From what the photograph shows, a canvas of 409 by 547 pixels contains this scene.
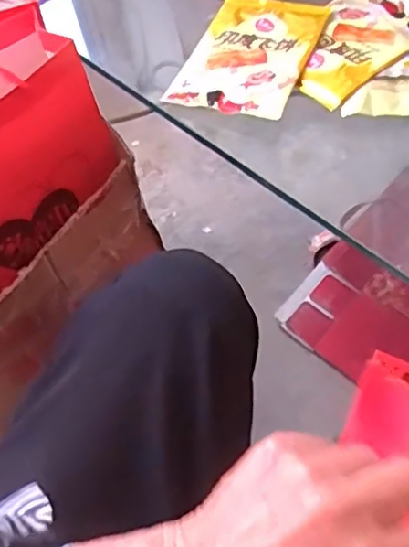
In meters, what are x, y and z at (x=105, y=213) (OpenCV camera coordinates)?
(-0.085, -0.052, 0.529)

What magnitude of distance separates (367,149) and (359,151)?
14 millimetres

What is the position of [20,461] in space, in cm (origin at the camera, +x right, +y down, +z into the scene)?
(-10.9, 11.0, 38.3)

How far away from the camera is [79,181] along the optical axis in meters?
0.540

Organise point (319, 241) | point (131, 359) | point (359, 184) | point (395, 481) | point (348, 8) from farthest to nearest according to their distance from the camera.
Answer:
1. point (359, 184)
2. point (319, 241)
3. point (348, 8)
4. point (131, 359)
5. point (395, 481)

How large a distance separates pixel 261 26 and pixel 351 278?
0.463 metres

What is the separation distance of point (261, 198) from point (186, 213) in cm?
13.8

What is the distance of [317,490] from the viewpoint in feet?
0.804

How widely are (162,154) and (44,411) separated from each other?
81.1 cm

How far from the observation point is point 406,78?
1.528ft

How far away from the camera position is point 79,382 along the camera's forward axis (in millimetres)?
391

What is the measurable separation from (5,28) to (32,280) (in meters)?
0.212

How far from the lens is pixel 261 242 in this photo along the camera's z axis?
3.194 feet

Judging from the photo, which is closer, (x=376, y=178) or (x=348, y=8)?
(x=348, y=8)

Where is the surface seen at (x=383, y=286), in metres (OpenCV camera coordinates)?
(0.264, 0.019, 0.887)

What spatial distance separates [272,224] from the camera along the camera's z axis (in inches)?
38.81

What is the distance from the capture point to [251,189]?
1.022 metres

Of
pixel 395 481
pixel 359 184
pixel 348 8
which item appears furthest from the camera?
pixel 359 184

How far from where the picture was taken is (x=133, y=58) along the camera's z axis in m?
1.745

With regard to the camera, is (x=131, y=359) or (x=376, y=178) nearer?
(x=131, y=359)

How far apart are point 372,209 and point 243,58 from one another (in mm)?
525

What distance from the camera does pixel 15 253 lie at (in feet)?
1.781
